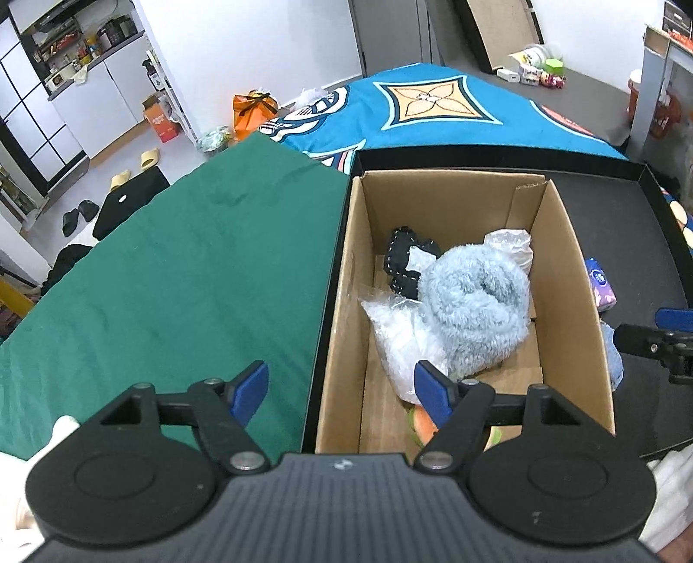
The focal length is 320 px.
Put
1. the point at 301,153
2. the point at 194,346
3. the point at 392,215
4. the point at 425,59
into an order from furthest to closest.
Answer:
the point at 425,59
the point at 301,153
the point at 194,346
the point at 392,215

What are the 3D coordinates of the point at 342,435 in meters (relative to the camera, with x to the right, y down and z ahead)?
(0.000, 0.082, 0.168)

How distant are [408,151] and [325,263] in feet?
0.56

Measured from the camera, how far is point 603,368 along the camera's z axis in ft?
0.41

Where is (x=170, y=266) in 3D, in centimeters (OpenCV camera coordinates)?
(-22.3, -2.9, 37.8)

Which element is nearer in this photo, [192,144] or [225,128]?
[225,128]

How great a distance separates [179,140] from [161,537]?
6.608 feet

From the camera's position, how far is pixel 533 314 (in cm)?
23.2

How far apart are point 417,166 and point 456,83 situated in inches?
11.07

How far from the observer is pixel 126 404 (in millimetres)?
75

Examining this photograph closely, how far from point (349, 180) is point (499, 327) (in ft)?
0.74

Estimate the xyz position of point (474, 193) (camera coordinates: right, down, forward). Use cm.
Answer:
(10.2, -7.4, 22.5)

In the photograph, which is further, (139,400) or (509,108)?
(509,108)

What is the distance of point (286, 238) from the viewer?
35.8 cm

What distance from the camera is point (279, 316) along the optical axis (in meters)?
0.30

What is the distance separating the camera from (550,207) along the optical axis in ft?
0.65

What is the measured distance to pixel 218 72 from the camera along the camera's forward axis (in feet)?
3.59

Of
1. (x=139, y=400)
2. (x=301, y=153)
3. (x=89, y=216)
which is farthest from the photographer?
(x=89, y=216)

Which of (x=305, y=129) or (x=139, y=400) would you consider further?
(x=305, y=129)

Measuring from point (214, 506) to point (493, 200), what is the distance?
0.25m

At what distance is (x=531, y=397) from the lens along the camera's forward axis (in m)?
0.08

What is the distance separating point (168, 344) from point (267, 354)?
0.415 feet

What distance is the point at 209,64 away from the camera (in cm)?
104.8
